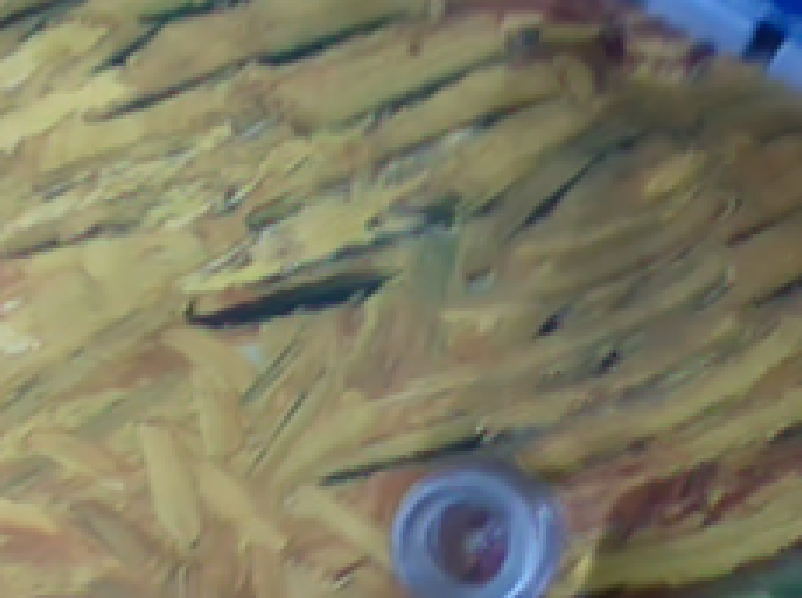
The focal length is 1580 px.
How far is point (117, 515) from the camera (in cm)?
47.9
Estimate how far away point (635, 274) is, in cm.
45.9
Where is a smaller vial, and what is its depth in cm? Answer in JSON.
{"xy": [478, 540], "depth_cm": 39.8}
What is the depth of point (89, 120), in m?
0.483
